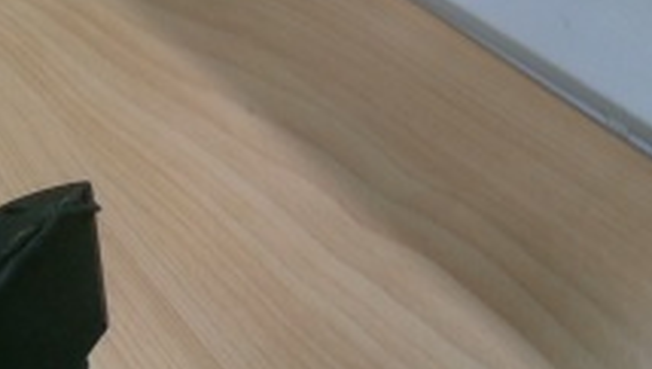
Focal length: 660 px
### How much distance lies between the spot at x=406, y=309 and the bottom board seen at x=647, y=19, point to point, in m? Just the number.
0.152

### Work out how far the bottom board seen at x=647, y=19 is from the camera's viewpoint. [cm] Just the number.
26.0

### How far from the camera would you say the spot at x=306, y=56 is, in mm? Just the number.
289

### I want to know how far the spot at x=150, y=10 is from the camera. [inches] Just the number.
12.3

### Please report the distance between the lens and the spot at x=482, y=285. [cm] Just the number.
23.4

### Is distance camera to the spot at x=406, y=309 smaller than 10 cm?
No

